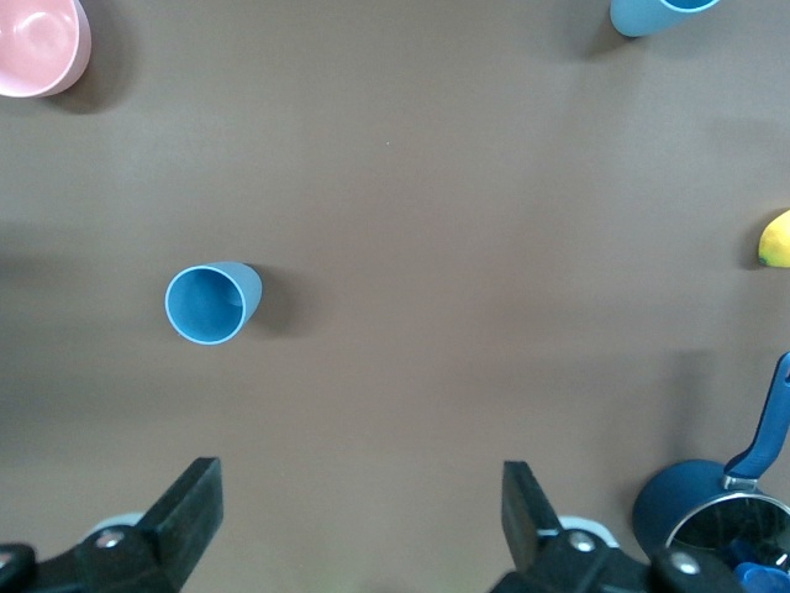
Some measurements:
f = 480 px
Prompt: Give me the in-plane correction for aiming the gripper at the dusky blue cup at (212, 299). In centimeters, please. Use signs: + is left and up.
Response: [19, 2]

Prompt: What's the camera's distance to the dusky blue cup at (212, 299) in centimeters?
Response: 54

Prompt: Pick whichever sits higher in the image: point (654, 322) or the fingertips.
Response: point (654, 322)

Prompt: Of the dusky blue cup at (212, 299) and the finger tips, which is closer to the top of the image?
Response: the dusky blue cup at (212, 299)

